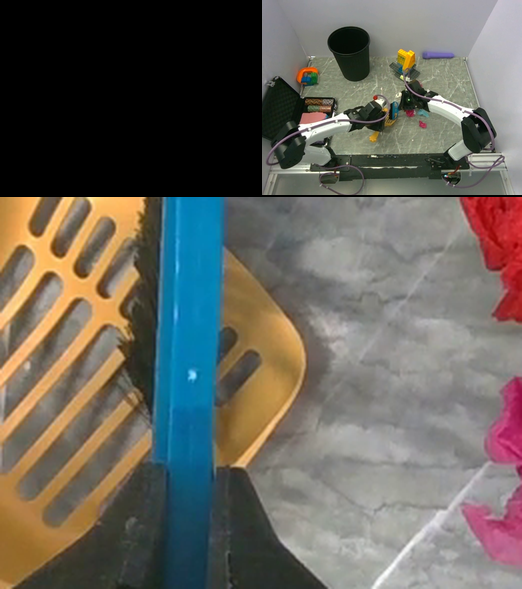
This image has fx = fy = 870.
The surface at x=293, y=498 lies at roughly 237 millimeters from the camera.
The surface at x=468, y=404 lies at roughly 209 millimeters from the camera.
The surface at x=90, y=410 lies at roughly 251 millimeters from the camera.
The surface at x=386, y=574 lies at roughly 232 millimeters from the camera.
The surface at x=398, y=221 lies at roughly 201 millimeters from the camera.
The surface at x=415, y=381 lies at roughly 212 millimeters from the camera.
